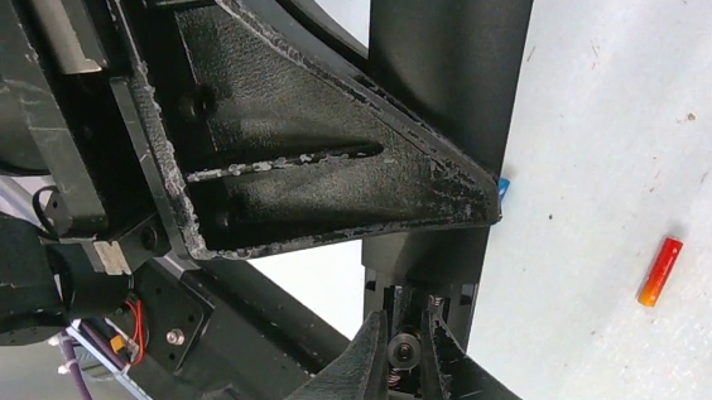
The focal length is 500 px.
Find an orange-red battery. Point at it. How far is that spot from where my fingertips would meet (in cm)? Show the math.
Where the fingertips would meet: pixel (405, 323), depth ≈ 14.9 cm
Orange-red battery: pixel (672, 246), depth ≈ 29.5 cm
Forward = object depth - fingertip depth = 29.5 - 14.9 = 14.6 cm
Right of the fingertips ≈ 15.9 cm
Down from the fingertips ≈ -3.0 cm
Distance = √(forward² + right² + down²) = √(14.6² + 15.9² + (-3.0)²) = 21.8 cm
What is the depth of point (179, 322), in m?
0.41
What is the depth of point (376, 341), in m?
0.12
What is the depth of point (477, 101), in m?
0.13
